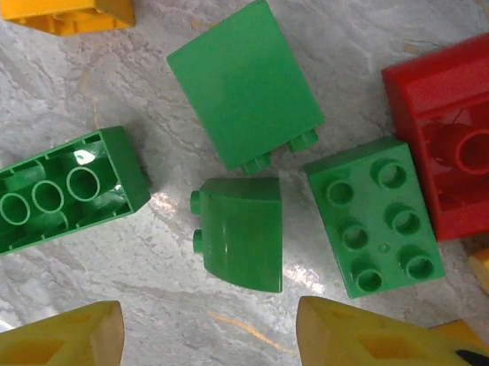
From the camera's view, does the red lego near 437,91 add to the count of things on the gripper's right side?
Yes

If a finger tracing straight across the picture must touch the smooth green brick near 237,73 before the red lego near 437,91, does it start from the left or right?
Left

